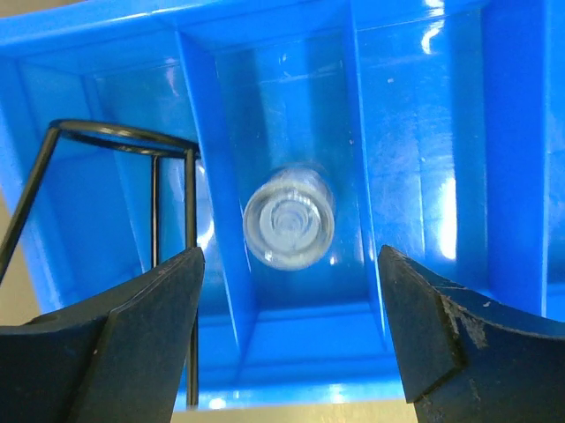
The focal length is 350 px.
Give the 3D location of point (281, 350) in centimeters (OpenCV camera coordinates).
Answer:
(-0.3, 8.2, 20.4)

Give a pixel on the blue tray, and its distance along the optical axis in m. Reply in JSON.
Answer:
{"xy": [414, 132], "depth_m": 0.214}

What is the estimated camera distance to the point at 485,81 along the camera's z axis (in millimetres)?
202

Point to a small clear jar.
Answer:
[288,218]

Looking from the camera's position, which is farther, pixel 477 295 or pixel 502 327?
pixel 477 295

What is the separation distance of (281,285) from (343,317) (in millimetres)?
48

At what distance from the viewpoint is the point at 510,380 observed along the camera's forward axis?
60mm

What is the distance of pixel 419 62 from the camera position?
0.20m

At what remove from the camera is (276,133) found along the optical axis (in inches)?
8.71

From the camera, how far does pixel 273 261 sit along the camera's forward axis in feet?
0.49

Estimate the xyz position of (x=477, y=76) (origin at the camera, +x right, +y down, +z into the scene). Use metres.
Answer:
(0.113, -0.081, 0.203)

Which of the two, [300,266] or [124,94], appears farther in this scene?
[124,94]

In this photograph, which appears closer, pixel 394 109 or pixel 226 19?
pixel 226 19

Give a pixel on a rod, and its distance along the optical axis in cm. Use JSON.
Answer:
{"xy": [115, 129], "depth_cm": 15.8}

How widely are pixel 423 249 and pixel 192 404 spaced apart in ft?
0.54

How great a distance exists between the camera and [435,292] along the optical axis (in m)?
0.09

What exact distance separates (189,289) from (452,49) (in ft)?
0.65

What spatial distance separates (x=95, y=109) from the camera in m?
0.22

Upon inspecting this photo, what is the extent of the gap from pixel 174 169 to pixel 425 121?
0.17 m

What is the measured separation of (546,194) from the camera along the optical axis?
165mm
